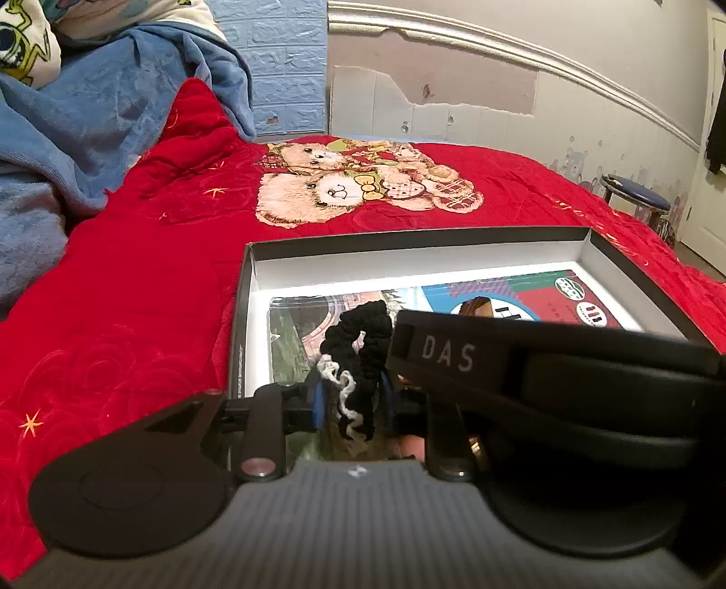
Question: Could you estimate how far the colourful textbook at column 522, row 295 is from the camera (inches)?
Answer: 9.6 inches

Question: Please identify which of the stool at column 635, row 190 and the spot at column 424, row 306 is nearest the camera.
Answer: the spot at column 424, row 306

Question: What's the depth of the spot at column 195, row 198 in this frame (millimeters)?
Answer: 369 millimeters

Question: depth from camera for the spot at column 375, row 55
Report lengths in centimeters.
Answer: 75.3 centimeters

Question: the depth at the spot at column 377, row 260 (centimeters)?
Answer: 24.6 centimeters

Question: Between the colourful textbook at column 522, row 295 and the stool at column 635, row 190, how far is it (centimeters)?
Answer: 106.5 centimeters

